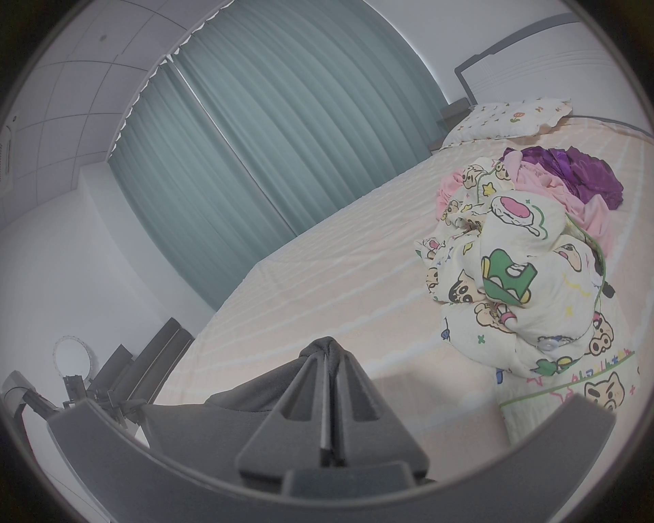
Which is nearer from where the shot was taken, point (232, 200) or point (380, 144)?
point (380, 144)

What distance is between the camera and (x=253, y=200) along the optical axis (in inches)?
56.60

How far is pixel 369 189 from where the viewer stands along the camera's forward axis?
1.332 metres

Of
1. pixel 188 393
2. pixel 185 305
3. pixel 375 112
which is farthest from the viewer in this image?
pixel 185 305

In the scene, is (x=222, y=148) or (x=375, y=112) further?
(x=222, y=148)

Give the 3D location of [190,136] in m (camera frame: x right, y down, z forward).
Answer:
(-1.256, -1.158, 1.147)

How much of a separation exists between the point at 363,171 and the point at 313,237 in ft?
2.541

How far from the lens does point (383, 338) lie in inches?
8.14

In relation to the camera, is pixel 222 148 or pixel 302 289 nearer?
pixel 302 289

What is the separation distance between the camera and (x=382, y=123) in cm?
109.2

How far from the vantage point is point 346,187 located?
1336 mm

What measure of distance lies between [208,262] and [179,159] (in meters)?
1.142

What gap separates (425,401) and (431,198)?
0.498 metres

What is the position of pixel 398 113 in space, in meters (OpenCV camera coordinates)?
(0.550, -1.134, 1.046)

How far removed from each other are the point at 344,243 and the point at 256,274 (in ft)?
2.176

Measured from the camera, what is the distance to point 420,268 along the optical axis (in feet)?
0.872

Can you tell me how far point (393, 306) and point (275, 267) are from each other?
70.6cm

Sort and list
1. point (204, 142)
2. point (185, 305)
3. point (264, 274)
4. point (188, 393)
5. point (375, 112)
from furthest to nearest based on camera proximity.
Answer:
point (185, 305), point (204, 142), point (375, 112), point (264, 274), point (188, 393)

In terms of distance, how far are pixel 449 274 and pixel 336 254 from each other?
1.181 feet

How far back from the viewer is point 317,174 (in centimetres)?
130.4

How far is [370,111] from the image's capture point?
3.460ft

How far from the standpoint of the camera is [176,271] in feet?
6.274

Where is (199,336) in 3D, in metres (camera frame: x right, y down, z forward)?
(-0.612, 0.357, 0.698)
